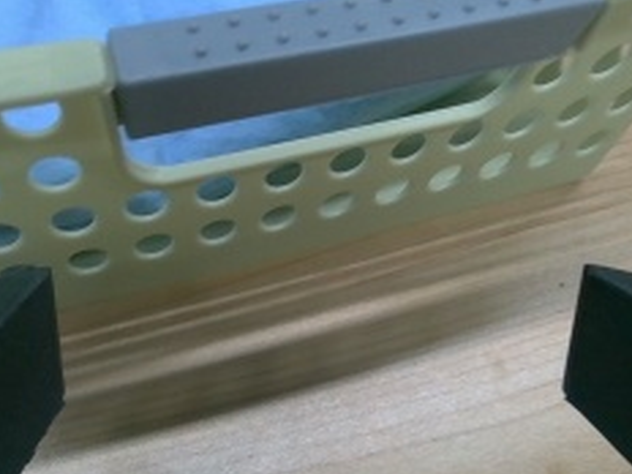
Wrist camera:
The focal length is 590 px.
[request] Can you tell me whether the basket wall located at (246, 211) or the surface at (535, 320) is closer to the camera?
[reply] Looking at the basket wall located at (246, 211) and the surface at (535, 320), the camera sits closer to the basket wall located at (246, 211).
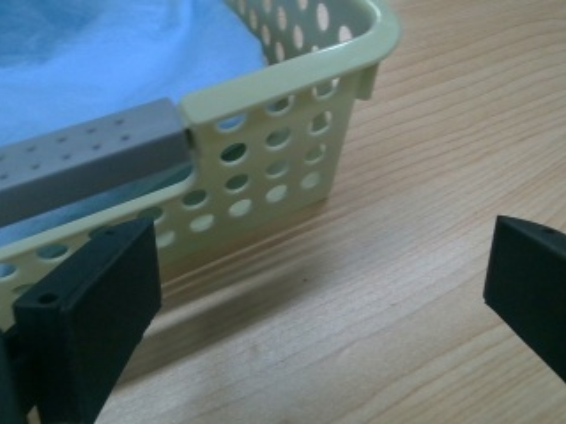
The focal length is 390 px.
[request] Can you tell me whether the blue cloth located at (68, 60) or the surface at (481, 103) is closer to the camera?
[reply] Looking at the blue cloth located at (68, 60) and the surface at (481, 103), the camera sits closer to the blue cloth located at (68, 60).
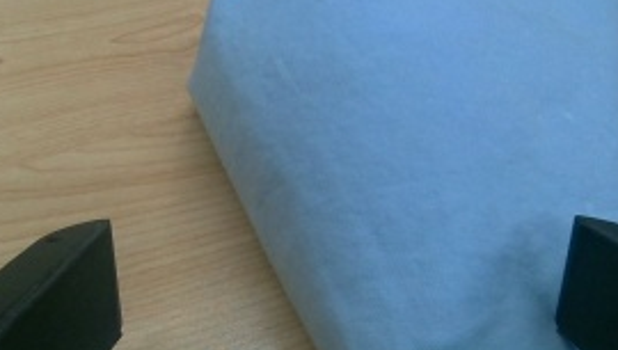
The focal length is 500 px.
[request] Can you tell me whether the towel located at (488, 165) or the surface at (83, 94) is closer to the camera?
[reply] Looking at the towel located at (488, 165) and the surface at (83, 94), the camera sits closer to the towel located at (488, 165).
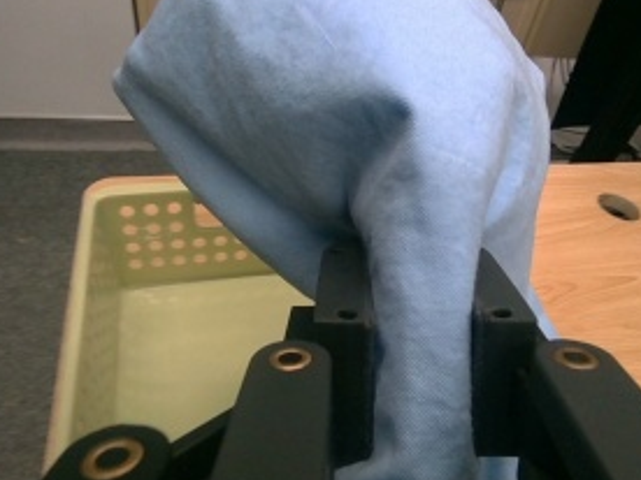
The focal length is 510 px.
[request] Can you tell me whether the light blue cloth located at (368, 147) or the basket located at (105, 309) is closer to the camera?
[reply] Looking at the light blue cloth located at (368, 147) and the basket located at (105, 309), the camera sits closer to the light blue cloth.
